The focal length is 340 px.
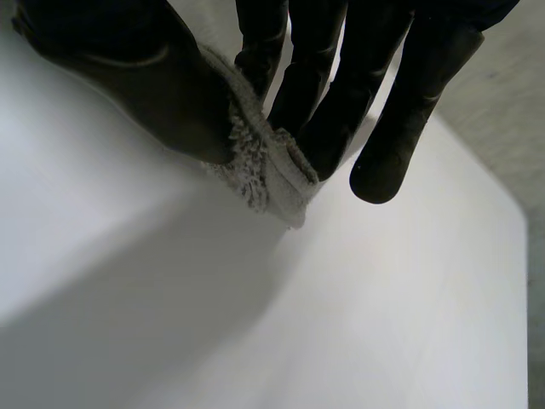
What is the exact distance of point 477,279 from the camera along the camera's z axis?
1.242 ft

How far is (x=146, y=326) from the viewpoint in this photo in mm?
173

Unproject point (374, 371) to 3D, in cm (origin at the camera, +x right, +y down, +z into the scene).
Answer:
(7.3, 11.8, 23.2)

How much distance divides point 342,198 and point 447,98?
0.46 meters

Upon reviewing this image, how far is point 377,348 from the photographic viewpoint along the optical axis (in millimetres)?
243

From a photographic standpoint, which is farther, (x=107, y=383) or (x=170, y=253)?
(x=170, y=253)

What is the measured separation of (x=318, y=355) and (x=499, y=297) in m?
0.30

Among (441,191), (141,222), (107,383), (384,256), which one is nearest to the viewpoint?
(107,383)

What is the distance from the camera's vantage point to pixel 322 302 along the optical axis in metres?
0.24

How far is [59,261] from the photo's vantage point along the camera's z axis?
16.6 centimetres

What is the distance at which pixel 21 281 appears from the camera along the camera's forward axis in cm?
15.5

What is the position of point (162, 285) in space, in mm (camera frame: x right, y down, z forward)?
(-60, 46, 186)

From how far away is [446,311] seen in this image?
0.31 meters

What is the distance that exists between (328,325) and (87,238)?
161mm

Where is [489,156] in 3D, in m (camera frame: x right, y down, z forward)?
(0.412, -0.085, 0.624)

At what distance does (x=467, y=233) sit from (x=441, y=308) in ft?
0.52

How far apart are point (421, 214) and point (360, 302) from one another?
0.580ft

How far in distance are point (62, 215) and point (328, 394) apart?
185 millimetres

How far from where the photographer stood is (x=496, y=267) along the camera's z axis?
0.43 m

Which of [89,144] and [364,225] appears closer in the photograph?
[89,144]

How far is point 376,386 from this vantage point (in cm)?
22.6

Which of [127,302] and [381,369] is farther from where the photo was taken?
[381,369]

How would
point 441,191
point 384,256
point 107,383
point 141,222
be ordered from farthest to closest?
point 441,191
point 384,256
point 141,222
point 107,383
